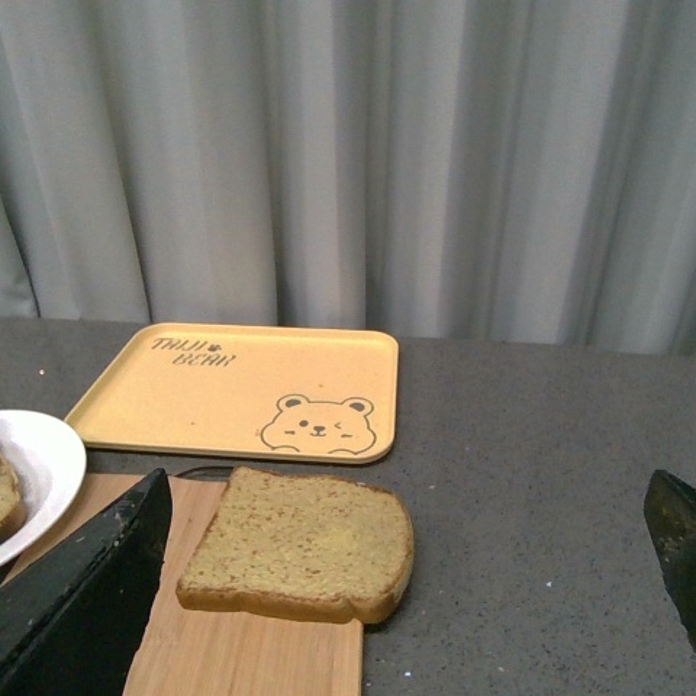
sideways offset the wooden cutting board at pixel (248, 654) vs gripper
(in centimetres) Count right as positive. -6.8
What's the approach-axis offset to the wooden cutting board at pixel (248, 654) from the fingertips, in centimetres? 12.9
How far do you have to raise or lower the gripper, in its own frame, to point straight at the wooden cutting board at pixel (248, 654), in centimetres? Count down as positive. 25.4
